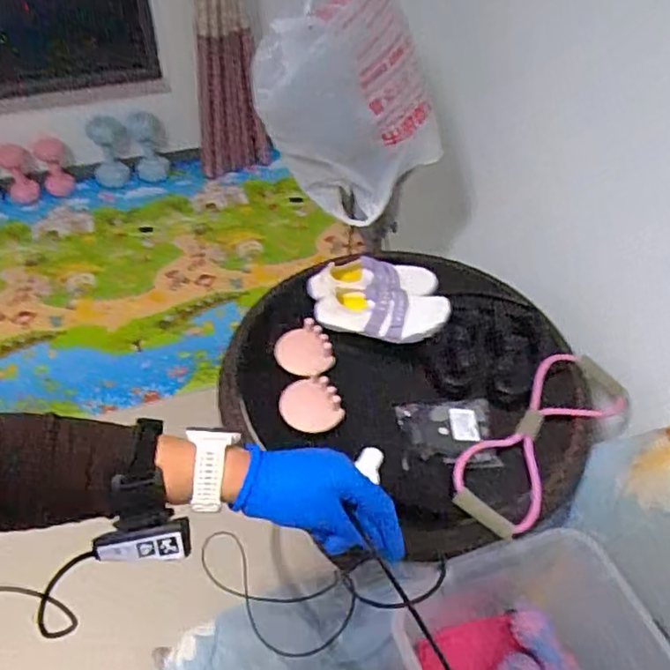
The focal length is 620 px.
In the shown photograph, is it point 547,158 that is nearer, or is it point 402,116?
point 402,116

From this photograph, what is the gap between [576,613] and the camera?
2.997 feet

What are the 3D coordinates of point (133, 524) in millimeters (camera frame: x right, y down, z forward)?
(-150, 141, 464)

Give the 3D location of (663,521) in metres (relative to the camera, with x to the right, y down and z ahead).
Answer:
(0.477, 0.271, 0.901)

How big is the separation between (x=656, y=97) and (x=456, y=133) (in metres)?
0.370

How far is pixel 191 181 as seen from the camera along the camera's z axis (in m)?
2.131

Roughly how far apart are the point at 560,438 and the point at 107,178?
1618 mm

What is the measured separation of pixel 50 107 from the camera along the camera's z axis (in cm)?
181.5

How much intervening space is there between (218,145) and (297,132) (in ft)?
4.743

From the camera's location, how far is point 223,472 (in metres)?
0.473

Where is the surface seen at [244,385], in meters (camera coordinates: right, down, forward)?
(-0.147, 0.082, 1.008)

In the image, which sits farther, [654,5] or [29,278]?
[29,278]

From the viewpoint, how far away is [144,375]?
168.9 centimetres

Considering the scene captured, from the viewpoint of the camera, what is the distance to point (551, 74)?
1042 mm

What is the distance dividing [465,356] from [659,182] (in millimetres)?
645

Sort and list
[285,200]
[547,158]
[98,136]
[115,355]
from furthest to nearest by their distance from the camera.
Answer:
[285,200]
[98,136]
[115,355]
[547,158]

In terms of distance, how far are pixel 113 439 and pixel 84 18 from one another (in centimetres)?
157.5

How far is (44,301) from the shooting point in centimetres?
176.8

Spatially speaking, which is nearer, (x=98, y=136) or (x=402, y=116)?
(x=402, y=116)

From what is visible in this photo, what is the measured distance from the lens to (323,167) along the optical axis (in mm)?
1113

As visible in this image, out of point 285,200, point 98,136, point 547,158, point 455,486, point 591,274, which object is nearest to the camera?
point 455,486

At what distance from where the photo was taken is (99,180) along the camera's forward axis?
198.9 centimetres

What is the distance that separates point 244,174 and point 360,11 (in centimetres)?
133.8
